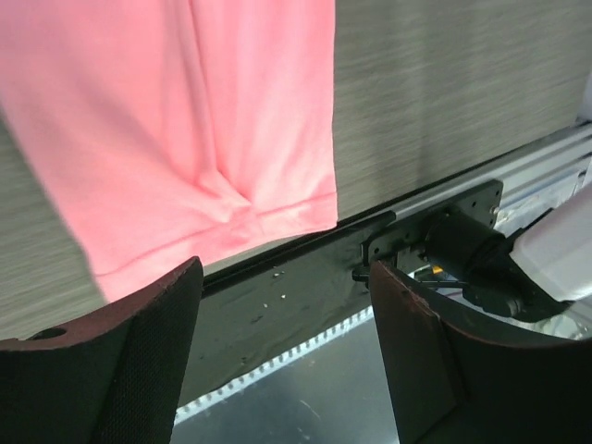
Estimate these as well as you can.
What's the 3D distance point x=224, y=44 to point x=225, y=389? A rough figure will do. Looks like 30 cm.
I want to know how far point x=224, y=44 is from the camera. A rough figure will do. Maybe 22 cm.
How much further from the lens than point x=11, y=277 is point x=452, y=91? A rough figure will do. 11 cm farther.
Can you see whether point x=387, y=41 or point x=225, y=389 is farther from the camera? Point x=225, y=389.
